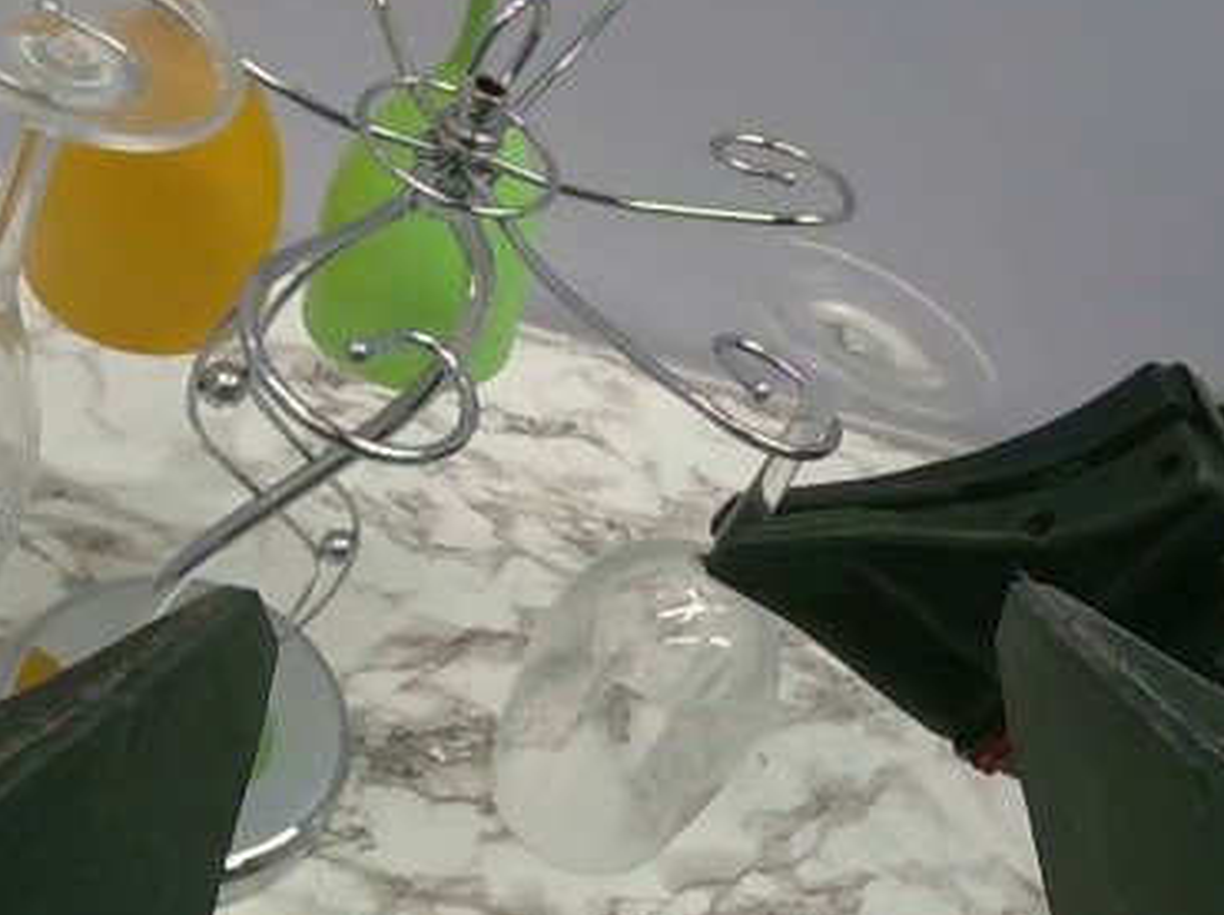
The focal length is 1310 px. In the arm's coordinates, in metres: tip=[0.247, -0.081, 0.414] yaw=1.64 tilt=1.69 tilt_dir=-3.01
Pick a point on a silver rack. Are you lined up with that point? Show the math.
Silver rack: pixel (452, 167)
Where the gripper would land if it went straight down: below the picture
Gap right in the picture: about -0.020 m
Gap up in the picture: about 0.203 m
Picture right, in the arm's axes = (cos(yaw), sin(yaw)) = (cos(1.64), sin(1.64)) = (-0.069, 0.998)
Picture up, in the arm's axes = (-sin(yaw), cos(yaw)) = (-0.998, -0.069)
Move = gap right * picture right + gap up * picture up = -0.020 * (-0.069, 0.998) + 0.203 * (-0.998, -0.069) = (-0.201, -0.034) m
New position = tip + move = (0.247, -0.081) + (-0.201, -0.034) = (0.046, -0.115) m
Distance to move = sqrt((-0.201)^2 + (-0.034)^2) = 0.204 m
Lined up (within 0.02 m)? 0.204 >= 0.02, so no
